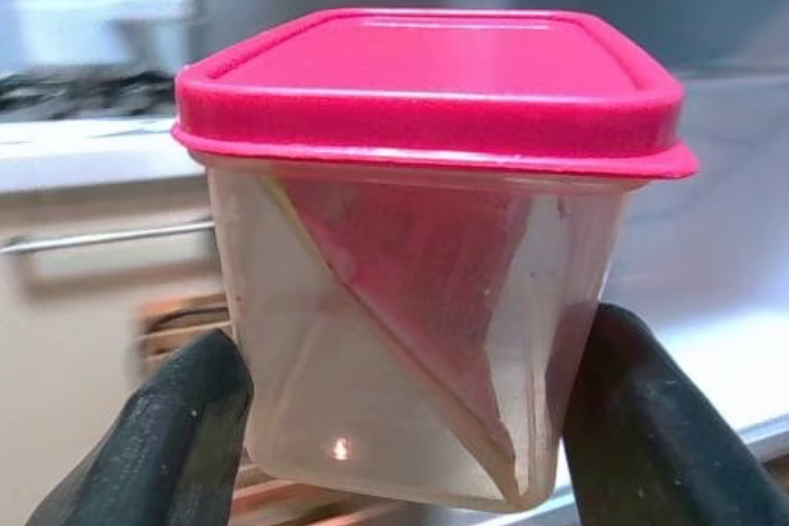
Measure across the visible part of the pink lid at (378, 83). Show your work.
Actual size ≈ 5.8 cm
Endpoints: (182, 74), (681, 99)
Size in the image = √((681 - 182)² + (99 - 74)²) = 500 px
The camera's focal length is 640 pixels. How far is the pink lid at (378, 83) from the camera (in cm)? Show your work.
Distance from the camera = focal length · actual size / size in the image = 640 · 5.8 / 500 = 7.4 cm
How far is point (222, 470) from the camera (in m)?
0.09
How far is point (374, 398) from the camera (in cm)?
10.6
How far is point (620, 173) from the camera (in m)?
0.07
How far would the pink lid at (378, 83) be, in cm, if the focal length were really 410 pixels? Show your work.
Distance from the camera = focal length · actual size / size in the image = 410 · 5.8 / 500 = 4.8 cm
